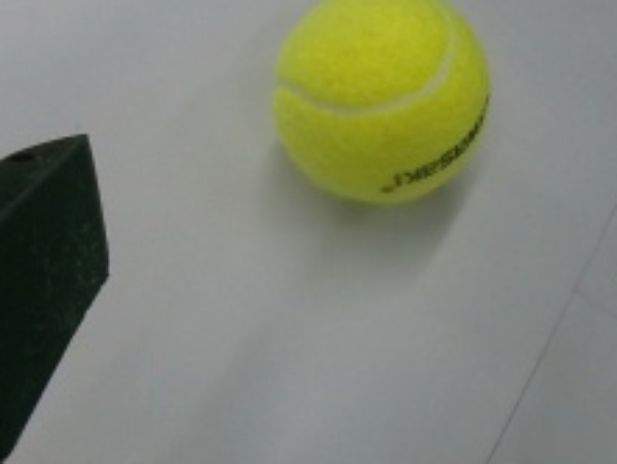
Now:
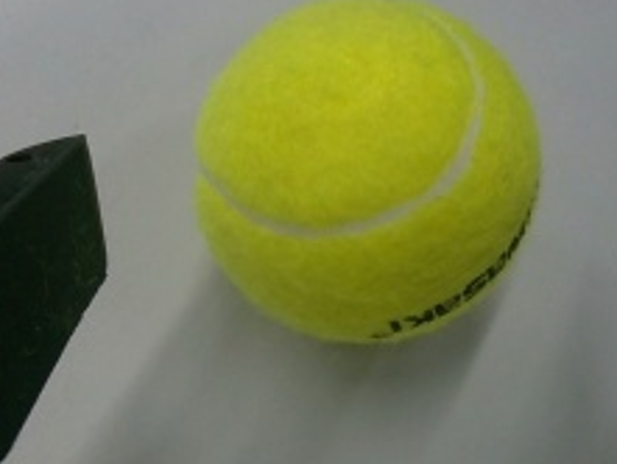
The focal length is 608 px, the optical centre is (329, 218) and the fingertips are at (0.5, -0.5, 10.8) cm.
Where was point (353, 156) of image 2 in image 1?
[379, 67]
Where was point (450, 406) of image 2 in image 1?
[424, 274]
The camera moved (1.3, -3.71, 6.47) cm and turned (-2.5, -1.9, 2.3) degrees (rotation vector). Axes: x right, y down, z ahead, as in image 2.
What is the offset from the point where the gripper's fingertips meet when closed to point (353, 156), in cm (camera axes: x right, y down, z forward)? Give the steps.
In image 1: (379, 67)
Lens distortion: small
Corrected for the turn = (379, 67) rotated by (2.5, 1.9, -2.3) degrees = (393, 36)
Shift in y = 36 - 156 = -120 px
Pixels from centre = 36 - 218 = -182 px
Depth = (focal length · move down - pixels from centre · move ahead) / shift = (608 · (-3.71) - (-182) · 6.47) / (-120) = (-2255.68 - (-1177.54)) / (-120) = -1078.14 / (-120) = 9.0 cm
Right of the camera = (x - centre x) · depth / focal length = (353 - 329) · 9.0 / 608 = 0.4 cm
Down from the camera = (y - centre y) · depth / focal length = (156 - 218) · 9.0 / 608 = -0.9 cm
Offset = (right, down, depth) - fingertips = (0.4, -0.9, 9.0) - (0.5, -0.5, 10.8) = (-0.1, -0.4, -1.8) cm
If I closed now, would that point be between the fingertips? yes
